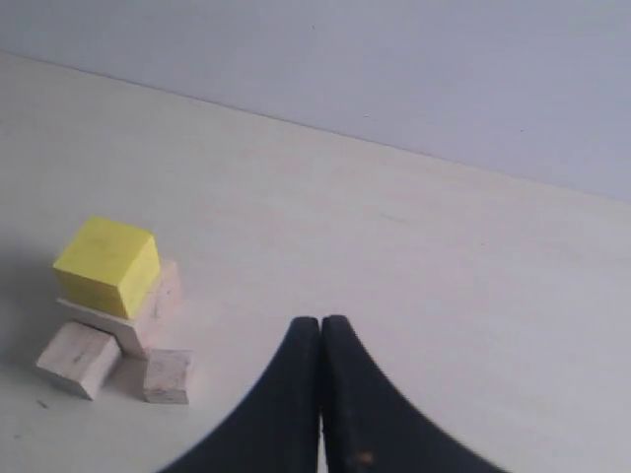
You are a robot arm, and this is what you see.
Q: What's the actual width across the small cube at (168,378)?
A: 4.0 centimetres.
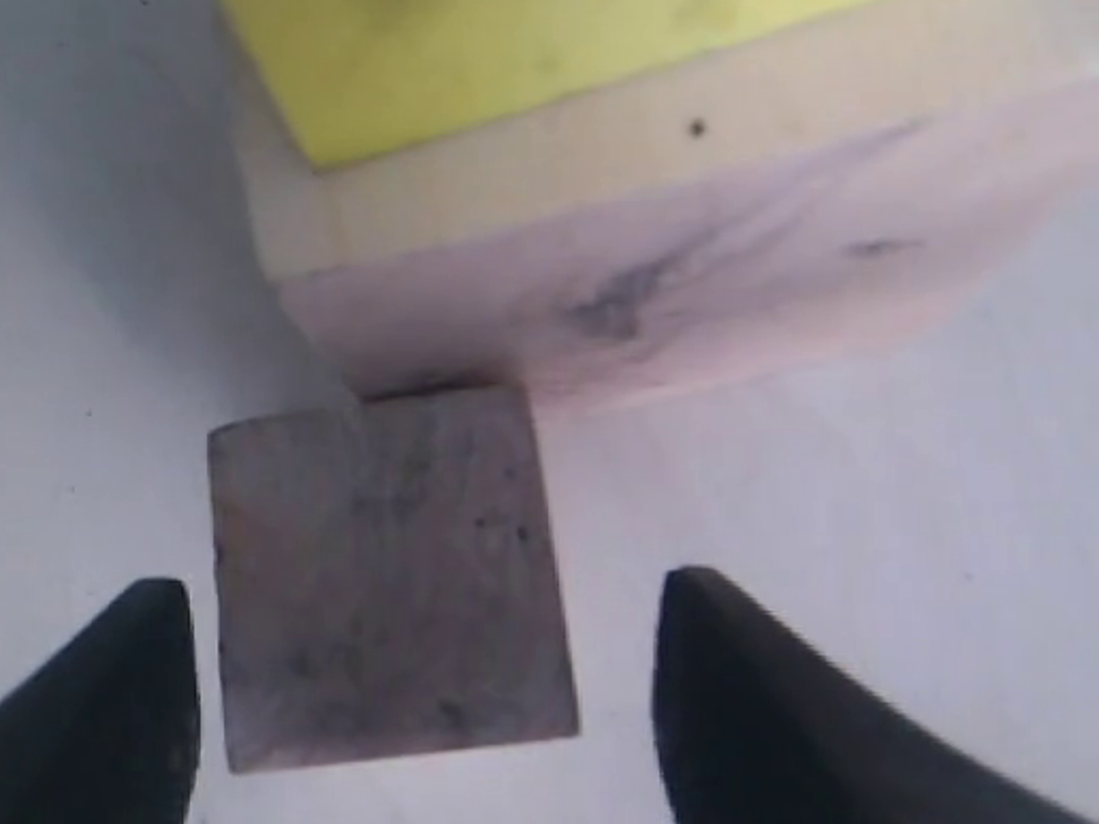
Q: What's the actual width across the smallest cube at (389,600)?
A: 3.8 centimetres.
